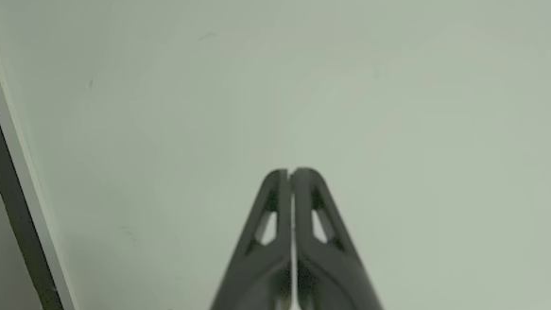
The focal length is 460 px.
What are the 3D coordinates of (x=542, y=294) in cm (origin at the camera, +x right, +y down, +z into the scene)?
(49.5, 26.0, 84.2)

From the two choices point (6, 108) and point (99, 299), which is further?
point (99, 299)

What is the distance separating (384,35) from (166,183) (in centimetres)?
40.7

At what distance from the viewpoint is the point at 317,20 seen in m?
0.61

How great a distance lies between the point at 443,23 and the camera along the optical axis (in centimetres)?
60.5

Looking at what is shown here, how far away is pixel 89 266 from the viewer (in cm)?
85.5

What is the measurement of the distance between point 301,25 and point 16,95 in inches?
17.12

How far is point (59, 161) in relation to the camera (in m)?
0.74

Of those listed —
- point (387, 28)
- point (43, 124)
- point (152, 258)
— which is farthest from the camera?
point (152, 258)

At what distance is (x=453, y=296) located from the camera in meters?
0.85

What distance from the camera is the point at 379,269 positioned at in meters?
0.82

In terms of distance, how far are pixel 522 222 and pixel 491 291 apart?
0.16m

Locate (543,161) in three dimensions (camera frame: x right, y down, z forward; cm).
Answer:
(41.8, 1.0, 70.5)

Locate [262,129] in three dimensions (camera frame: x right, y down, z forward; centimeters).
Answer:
(-1.9, -3.9, 69.3)

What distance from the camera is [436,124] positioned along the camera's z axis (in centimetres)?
68.0

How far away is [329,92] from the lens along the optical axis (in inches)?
26.00

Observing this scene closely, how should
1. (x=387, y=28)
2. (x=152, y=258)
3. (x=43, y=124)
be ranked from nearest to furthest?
1. (x=387, y=28)
2. (x=43, y=124)
3. (x=152, y=258)

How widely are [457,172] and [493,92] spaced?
0.457 ft

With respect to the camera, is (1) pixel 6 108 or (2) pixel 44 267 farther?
(2) pixel 44 267

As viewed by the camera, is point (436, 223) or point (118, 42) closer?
point (118, 42)

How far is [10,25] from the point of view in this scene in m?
0.63

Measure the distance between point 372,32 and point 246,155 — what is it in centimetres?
26.3

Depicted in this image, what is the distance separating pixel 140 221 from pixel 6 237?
234 mm
